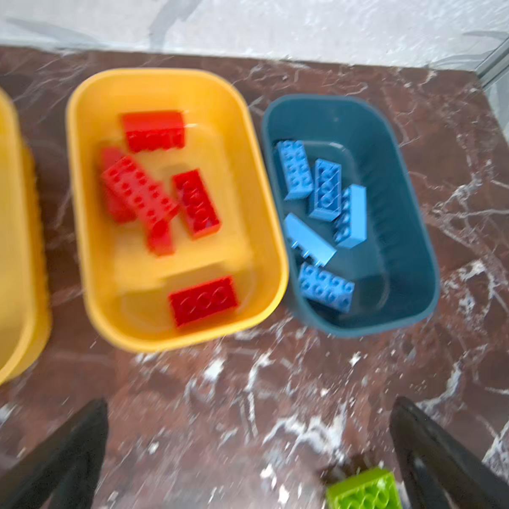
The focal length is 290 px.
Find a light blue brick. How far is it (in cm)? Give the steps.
Position in the image: (350, 225)
Edges: (350, 185), (350, 247)
Size in the image = 247 − 185 = 62 px
True size ≈ 7.0 cm
Depth = focal length × true size / size in the image = 290 × 7.0 / 62 = 32.7 cm
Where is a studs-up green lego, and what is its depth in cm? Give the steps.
Position in the image: (367, 490)
Edges: (327, 488), (396, 488)
Size in the image = 396 − 327 = 69 px
True size ≈ 6.7 cm
Depth = focal length × true size / size in the image = 290 × 6.7 / 69 = 28.2 cm
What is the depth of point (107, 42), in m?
0.366
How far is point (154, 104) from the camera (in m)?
0.305
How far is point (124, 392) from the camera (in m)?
0.257
